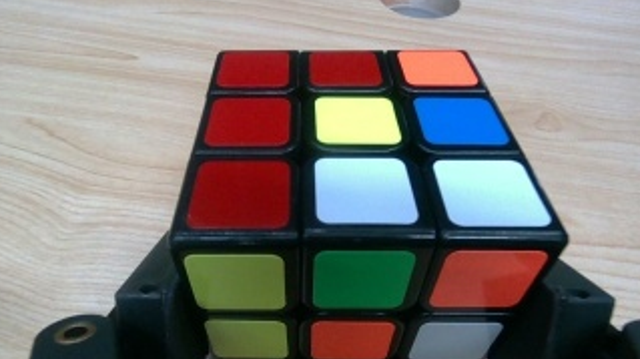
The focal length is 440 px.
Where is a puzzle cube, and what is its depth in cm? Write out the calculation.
Pixel: (354, 219)
Edges: (173, 224), (560, 224)
Size in pixels = 560 - 173 = 387 px
Actual size ≈ 5.2 cm
Depth = focal length · actual size / size in pixels = 440 · 5.2 / 387 = 5.9 cm
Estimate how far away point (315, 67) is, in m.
0.084
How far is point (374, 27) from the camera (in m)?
0.246
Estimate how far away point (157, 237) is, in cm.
15.4
